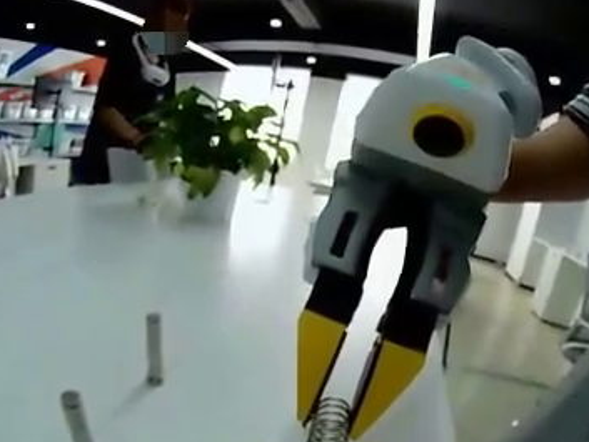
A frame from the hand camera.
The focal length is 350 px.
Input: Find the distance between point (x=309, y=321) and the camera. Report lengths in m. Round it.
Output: Roughly 0.15 meters
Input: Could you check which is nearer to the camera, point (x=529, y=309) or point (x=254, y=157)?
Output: Point (x=254, y=157)
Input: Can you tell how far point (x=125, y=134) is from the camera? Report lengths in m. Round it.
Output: Roughly 1.28 meters
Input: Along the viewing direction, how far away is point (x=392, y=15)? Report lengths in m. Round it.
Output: Roughly 3.88 meters
